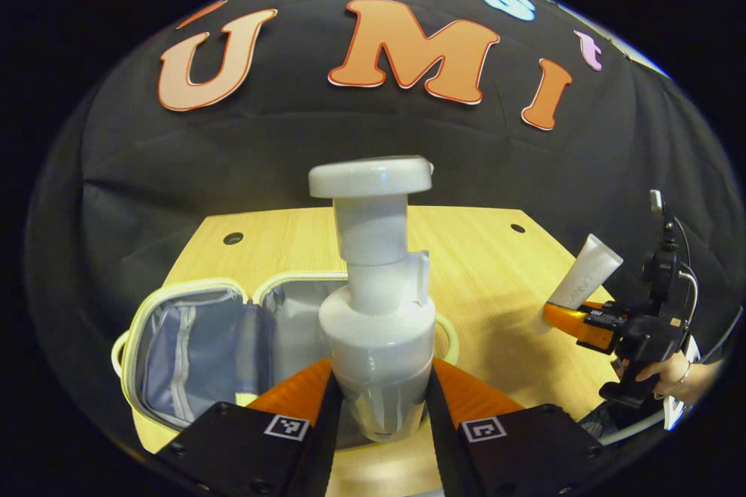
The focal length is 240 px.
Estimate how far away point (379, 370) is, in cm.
8.7
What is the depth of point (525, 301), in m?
0.47
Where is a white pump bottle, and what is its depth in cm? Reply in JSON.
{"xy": [377, 314], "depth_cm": 8.9}
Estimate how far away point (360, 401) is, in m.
0.10
